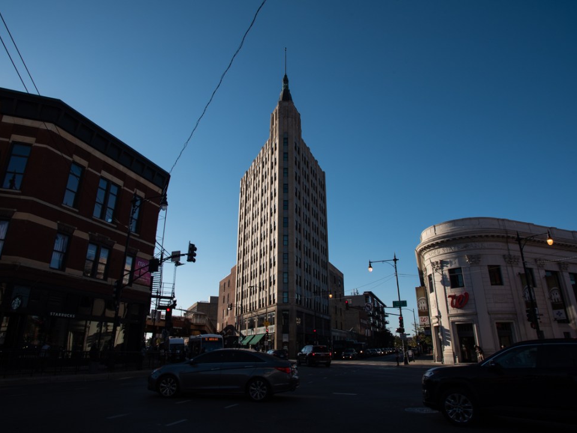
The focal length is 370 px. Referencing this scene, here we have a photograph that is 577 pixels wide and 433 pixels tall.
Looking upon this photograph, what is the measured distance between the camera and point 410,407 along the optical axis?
9.49 meters

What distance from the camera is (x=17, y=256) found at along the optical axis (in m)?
19.3

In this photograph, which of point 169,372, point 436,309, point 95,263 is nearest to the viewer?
point 169,372

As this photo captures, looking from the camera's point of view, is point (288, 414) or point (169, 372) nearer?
point (288, 414)

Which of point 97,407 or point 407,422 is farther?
point 97,407

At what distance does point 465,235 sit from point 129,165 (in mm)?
33129

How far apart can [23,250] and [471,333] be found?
38.3m

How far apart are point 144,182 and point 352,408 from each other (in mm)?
25077

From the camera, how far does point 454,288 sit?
39190 millimetres

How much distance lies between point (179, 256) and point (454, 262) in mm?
30104

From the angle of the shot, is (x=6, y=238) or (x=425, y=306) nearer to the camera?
(x=6, y=238)

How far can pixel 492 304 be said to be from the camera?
37127 millimetres

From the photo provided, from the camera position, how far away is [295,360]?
53.4 m

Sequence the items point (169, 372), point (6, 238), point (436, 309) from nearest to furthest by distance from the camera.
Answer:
point (169, 372)
point (6, 238)
point (436, 309)

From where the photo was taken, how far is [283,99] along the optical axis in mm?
75934

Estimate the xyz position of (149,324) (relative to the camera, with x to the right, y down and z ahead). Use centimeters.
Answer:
(-2103, 1638, 5577)

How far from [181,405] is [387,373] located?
1695cm

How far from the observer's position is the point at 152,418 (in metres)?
7.86

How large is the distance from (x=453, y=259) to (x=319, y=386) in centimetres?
3003

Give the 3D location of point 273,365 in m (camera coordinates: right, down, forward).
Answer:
(-0.44, 4.34, 10.76)

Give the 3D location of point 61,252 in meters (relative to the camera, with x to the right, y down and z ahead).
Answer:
(-13.50, 2.15, 21.84)

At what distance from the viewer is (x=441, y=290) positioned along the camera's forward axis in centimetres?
4012

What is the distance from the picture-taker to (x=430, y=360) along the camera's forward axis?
146ft
